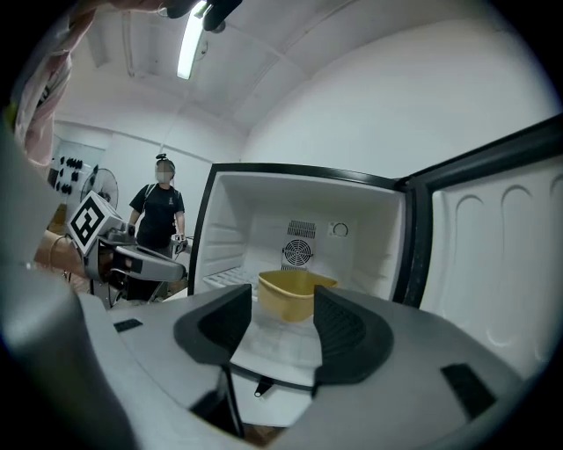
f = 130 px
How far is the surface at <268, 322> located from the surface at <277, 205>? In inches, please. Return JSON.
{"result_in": 15.5}
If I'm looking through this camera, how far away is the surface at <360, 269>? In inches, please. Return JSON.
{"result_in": 12.3}
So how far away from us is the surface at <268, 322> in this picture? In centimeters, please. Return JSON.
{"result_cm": 37.0}
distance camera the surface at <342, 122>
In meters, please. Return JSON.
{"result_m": 0.743}
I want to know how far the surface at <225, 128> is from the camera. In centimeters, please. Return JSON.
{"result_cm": 216.9}
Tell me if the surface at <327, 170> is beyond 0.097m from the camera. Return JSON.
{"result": true}
